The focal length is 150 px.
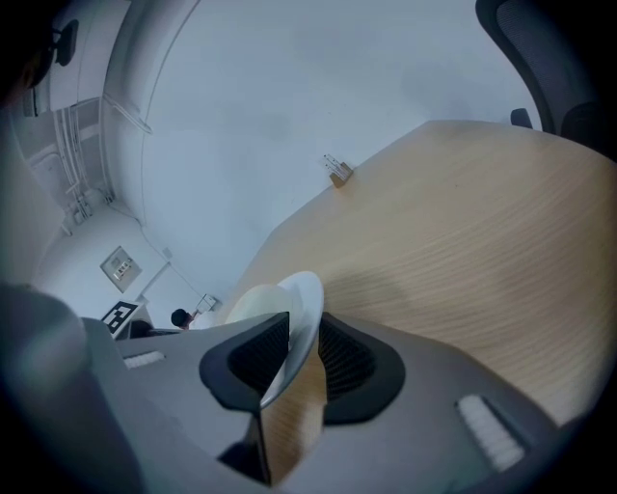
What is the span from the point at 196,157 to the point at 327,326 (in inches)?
43.63

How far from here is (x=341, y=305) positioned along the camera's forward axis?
189 millimetres

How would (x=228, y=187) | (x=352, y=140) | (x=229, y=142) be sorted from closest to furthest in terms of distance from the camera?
1. (x=352, y=140)
2. (x=229, y=142)
3. (x=228, y=187)

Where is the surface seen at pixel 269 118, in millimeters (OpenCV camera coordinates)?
(-167, -537, 493)

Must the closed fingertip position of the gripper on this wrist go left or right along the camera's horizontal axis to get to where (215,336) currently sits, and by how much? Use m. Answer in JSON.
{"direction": "left", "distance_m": 0.042}

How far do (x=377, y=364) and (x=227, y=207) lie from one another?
103.0 cm

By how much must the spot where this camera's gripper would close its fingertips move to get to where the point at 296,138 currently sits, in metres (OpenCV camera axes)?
(-0.044, -0.494, 0.420)

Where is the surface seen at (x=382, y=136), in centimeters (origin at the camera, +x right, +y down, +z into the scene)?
(27.4, -40.3, 43.6)

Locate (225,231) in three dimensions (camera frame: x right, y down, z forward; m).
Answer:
(-0.627, -0.102, 1.003)

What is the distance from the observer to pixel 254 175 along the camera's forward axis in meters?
0.678

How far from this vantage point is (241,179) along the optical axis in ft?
2.342

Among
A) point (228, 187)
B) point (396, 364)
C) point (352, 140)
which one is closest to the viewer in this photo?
point (396, 364)

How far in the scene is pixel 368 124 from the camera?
425mm

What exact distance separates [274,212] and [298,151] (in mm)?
346

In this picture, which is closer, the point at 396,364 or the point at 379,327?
the point at 396,364

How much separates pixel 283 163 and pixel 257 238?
20.62 inches

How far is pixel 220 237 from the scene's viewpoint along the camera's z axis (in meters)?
1.065

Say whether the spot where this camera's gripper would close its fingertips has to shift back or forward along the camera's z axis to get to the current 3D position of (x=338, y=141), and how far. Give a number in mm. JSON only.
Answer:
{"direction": "forward", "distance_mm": 387}

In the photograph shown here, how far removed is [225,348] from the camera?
53 mm

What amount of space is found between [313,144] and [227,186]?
1.841 ft

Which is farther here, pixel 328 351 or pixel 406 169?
pixel 406 169

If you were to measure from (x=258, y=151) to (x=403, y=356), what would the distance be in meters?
0.785

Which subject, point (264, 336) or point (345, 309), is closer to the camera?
point (264, 336)

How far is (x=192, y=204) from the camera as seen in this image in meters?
0.945

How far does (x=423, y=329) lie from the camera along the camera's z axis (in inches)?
3.96

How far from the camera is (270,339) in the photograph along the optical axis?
81mm

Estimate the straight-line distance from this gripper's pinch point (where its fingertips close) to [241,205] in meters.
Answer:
0.868
